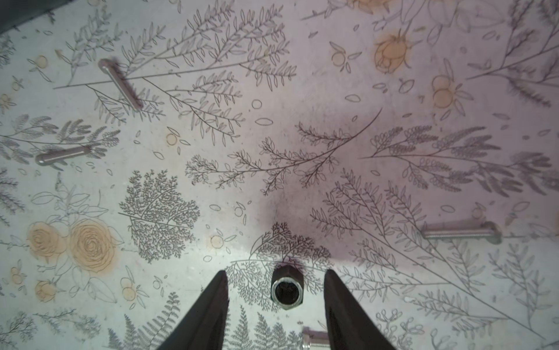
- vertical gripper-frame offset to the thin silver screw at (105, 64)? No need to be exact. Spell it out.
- Nine centimetres up.
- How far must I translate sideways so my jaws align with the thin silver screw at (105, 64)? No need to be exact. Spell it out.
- Eleven centimetres left.
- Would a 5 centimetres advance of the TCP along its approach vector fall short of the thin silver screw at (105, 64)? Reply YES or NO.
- YES.
